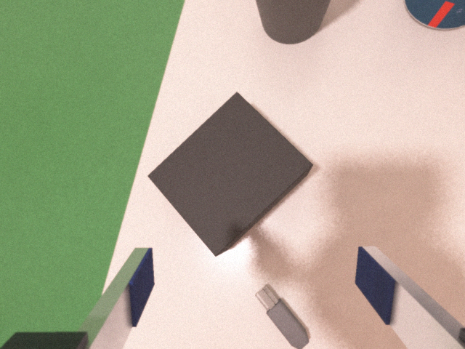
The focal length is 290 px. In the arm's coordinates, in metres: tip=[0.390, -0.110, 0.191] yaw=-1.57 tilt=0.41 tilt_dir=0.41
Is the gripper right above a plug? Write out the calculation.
Plug: pixel (282, 318)
Spot straight below the gripper: (268, 242)
Offset right in the image: about 0.010 m
Offset up in the image: about -0.055 m
Image right, in the arm's axes = (cos(yaw), sin(yaw)) = (cos(-1.57), sin(-1.57)) = (0.001, -1.000)
Image up, in the arm's axes = (-sin(yaw), cos(yaw)) = (1.000, 0.001)
Move = offset right * image right + offset up * image up = 0.010 * (0.001, -1.000) + (-0.055) * (1.000, 0.001) = (-0.055, -0.010) m
Goal = tip + move = (0.390, -0.110) + (-0.055, -0.010) = (0.335, -0.120) m
Distance to move = sqrt((-0.055)^2 + (-0.010)^2) = 0.056 m
Lined up (within 0.02 m)? 0.056 >= 0.02, so no
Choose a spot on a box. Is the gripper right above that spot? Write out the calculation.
Box: pixel (229, 174)
Spot straight below the gripper: (268, 242)
Offset right in the image: about -0.025 m
Offset up in the image: about 0.051 m
Image right, in the arm's axes = (cos(yaw), sin(yaw)) = (cos(-1.57), sin(-1.57)) = (0.001, -1.000)
Image up, in the arm's axes = (-sin(yaw), cos(yaw)) = (1.000, 0.001)
Move = offset right * image right + offset up * image up = -0.025 * (0.001, -1.000) + 0.051 * (1.000, 0.001) = (0.051, 0.025) m
Goal = tip + move = (0.390, -0.110) + (0.051, 0.025) = (0.441, -0.085) m
Distance to move = sqrt(0.051^2 + 0.025^2) = 0.057 m
Lined up (within 0.02 m)? 0.057 >= 0.02, so no
